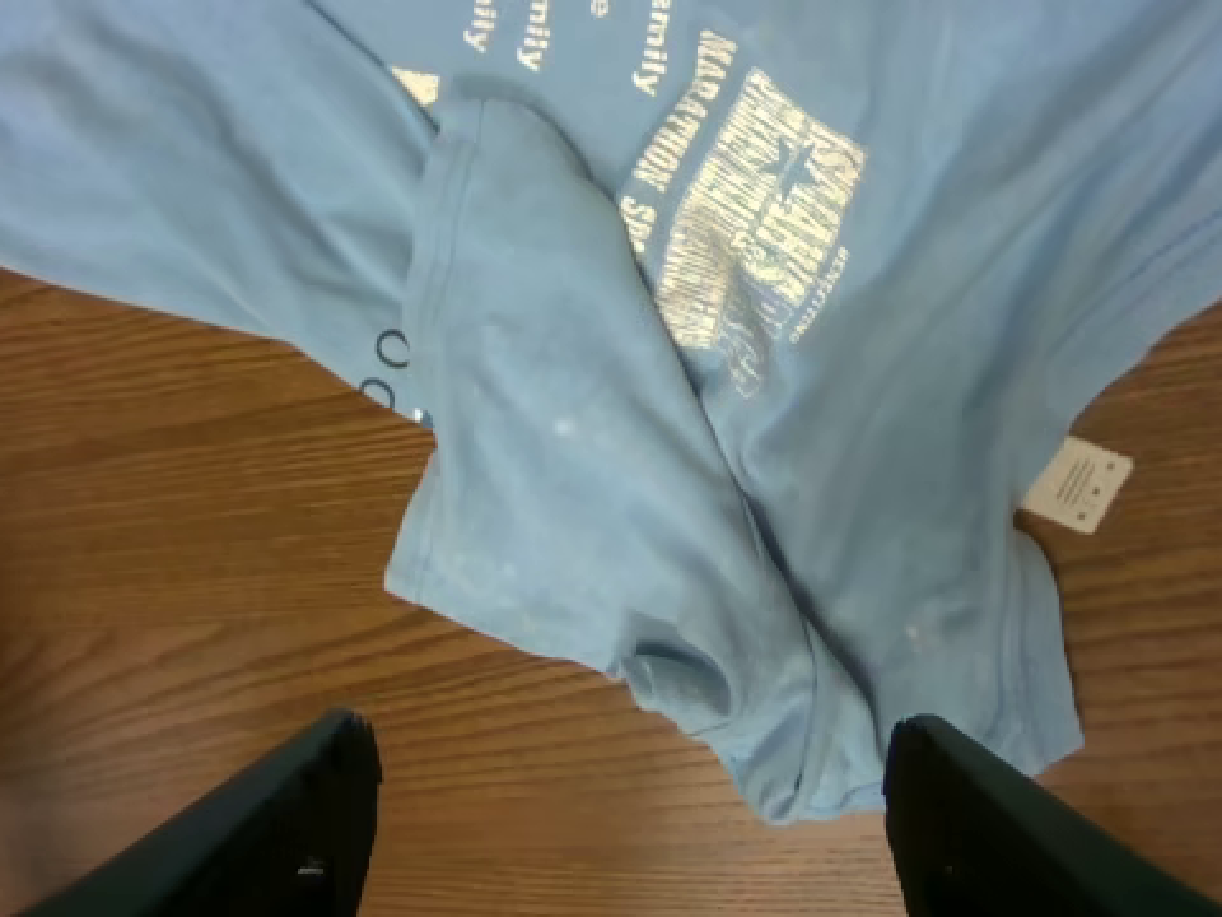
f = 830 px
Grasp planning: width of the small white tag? 2.2 cm
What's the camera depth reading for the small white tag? 25.3 cm
